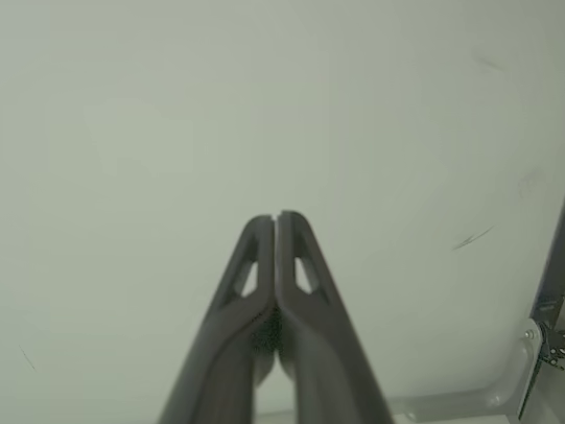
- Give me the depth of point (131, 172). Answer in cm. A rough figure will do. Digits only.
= 61
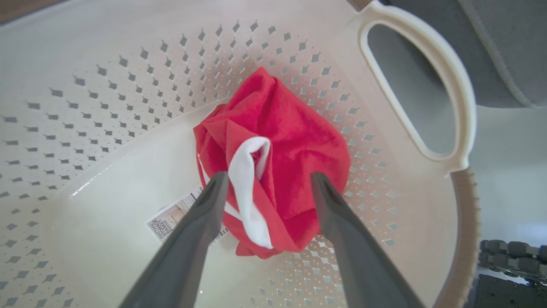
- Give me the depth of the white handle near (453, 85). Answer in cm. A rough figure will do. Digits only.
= 10
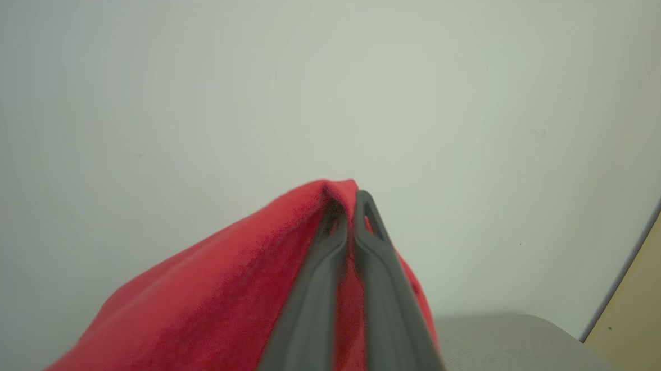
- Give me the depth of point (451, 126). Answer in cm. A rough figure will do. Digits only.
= 50
